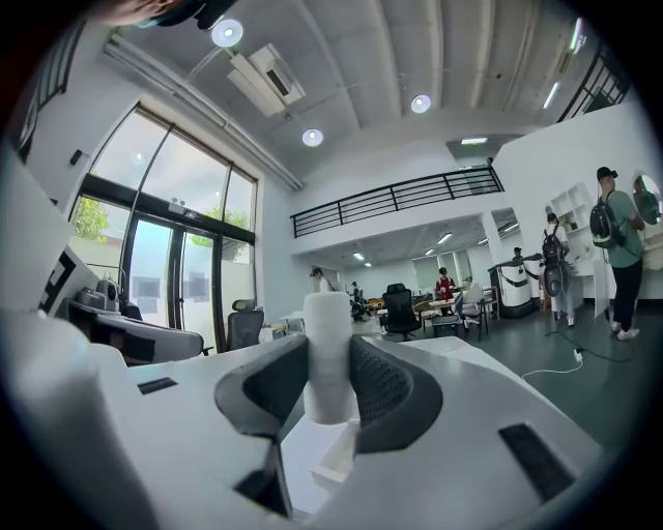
Prompt: I want to know how far the surface at (454, 152) is from the camera. I need it in m.
Response: ~4.18m

Prompt: Give me the depth of the surface at (304, 130). I need it in m.
Response: ~3.84m

Prompt: What's the camera's distance to the surface at (442, 202), in m?
Response: ~3.12m

Prompt: For this image, determine the depth of the surface at (338, 281). I need it in m.
Response: ~7.64m

Prompt: Who is nearer to the camera, the surface at (432, 190) or the surface at (328, 197)?
Response: the surface at (432, 190)

Prompt: Does the surface at (441, 170) fall at a range of less than 2m from the camera? True or false?
Response: false

